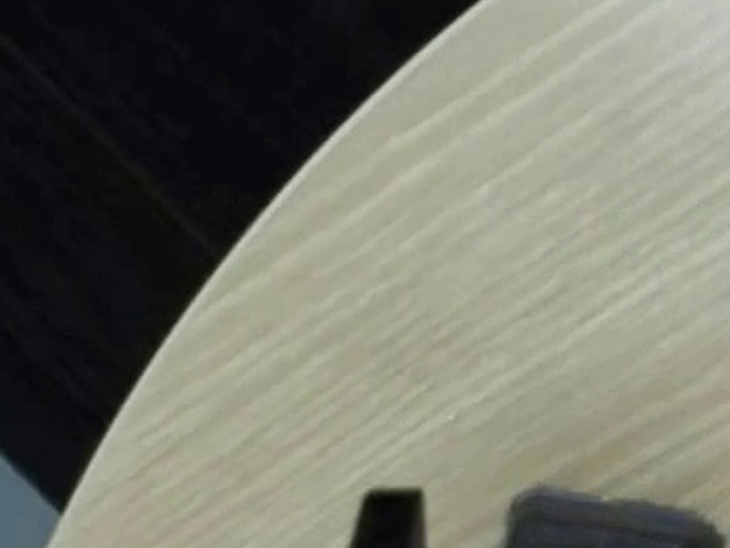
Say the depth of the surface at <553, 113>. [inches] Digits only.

12.1

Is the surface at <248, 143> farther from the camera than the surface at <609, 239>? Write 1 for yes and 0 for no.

1

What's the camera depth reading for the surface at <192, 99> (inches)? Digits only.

42.8

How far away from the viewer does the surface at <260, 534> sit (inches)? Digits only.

12.6

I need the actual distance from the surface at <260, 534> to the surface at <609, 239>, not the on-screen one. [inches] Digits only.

4.4

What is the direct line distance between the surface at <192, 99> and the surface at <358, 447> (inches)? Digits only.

31.6

